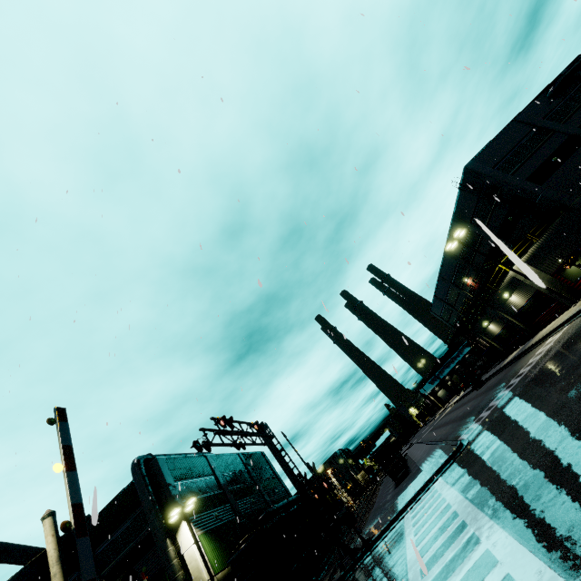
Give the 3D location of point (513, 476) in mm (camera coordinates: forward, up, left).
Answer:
(7957, -5085, -6105)

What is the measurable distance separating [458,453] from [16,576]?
1852 cm

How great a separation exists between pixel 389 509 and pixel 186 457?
67.6ft

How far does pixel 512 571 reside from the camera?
4.95 m

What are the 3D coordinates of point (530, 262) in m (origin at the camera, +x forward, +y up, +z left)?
(24.77, 2.36, -20.47)

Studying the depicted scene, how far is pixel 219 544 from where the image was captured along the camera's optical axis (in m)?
24.7

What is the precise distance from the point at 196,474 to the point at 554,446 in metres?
31.0

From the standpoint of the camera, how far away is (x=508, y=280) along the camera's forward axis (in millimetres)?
26641

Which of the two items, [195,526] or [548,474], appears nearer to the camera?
[548,474]

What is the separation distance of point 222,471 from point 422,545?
2950 cm

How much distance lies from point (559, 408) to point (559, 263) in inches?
837

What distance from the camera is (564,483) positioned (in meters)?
5.70

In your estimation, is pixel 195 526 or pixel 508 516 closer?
pixel 508 516

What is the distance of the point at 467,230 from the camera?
124 ft

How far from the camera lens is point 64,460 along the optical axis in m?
5.91

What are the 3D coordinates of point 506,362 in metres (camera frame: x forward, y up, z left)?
(32.25, -8.01, -23.94)

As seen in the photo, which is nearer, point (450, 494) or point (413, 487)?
point (450, 494)

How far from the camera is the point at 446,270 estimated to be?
48344 millimetres

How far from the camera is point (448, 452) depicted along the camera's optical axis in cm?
1780

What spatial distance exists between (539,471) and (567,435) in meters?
1.20

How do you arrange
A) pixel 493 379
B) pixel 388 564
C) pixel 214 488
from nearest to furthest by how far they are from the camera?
pixel 388 564
pixel 214 488
pixel 493 379

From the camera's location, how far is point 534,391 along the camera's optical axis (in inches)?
522

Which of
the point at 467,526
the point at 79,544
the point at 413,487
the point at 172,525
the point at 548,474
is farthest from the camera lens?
the point at 172,525
